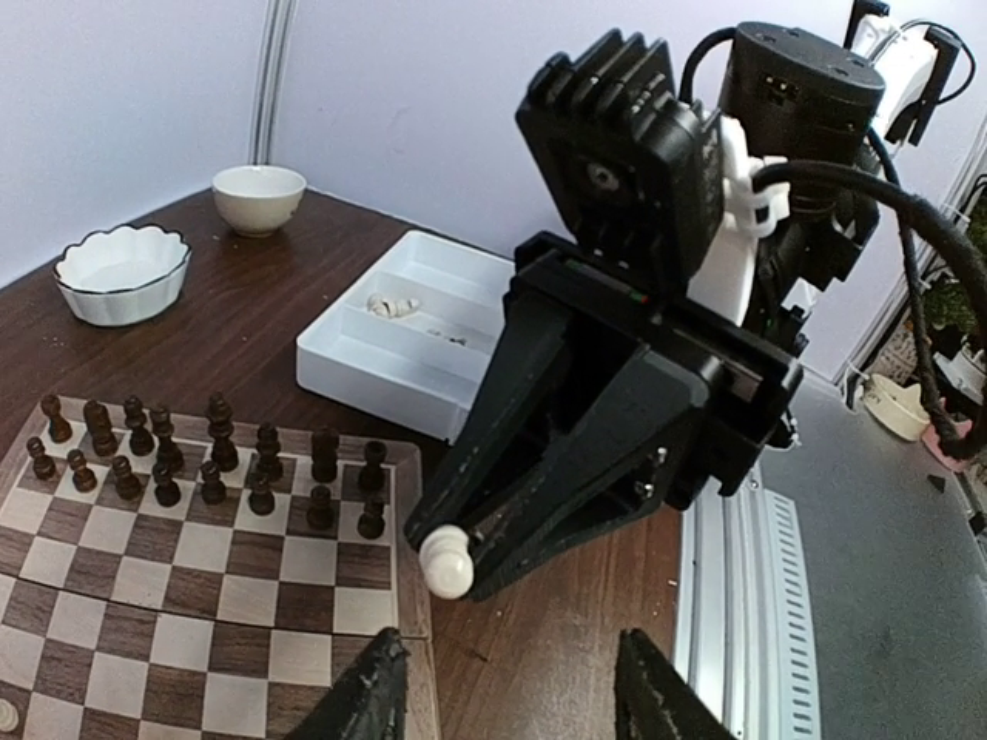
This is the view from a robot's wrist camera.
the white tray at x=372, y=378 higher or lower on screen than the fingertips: higher
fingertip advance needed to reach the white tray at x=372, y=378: 27.8 centimeters
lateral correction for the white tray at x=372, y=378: left
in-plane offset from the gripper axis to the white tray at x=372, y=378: 10.4 centimeters to the left; 6.2 centimeters down
